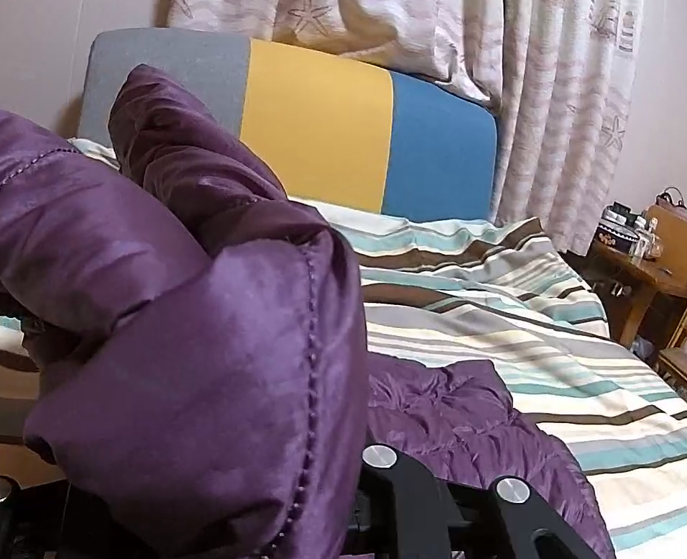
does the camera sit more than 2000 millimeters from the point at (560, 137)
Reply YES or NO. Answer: NO
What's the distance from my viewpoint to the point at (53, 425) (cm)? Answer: 5.2 centimeters
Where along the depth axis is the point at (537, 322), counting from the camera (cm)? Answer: 62.9 centimeters
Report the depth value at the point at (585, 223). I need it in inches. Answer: 61.0 inches
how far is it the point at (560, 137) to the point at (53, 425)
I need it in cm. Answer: 159.8 centimeters
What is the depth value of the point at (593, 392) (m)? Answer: 0.501 meters
